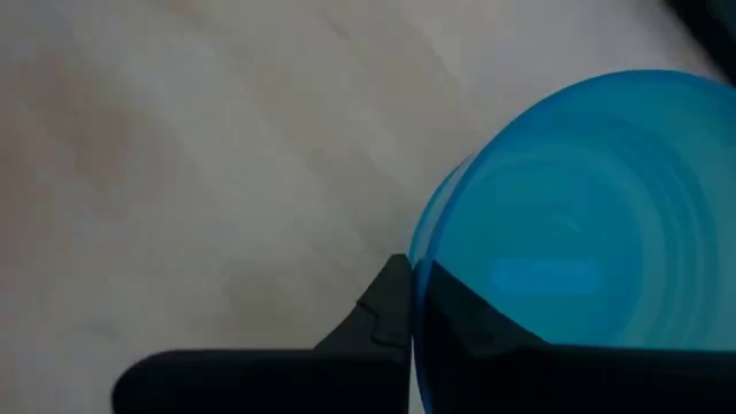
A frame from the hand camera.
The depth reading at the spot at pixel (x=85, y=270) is 6 inches.
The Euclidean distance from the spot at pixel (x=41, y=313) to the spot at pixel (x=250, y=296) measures 3 inches.
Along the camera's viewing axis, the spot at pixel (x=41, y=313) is 6 inches out.
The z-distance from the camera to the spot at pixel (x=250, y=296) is 7 inches.
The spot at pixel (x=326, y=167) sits 7 inches from the camera.
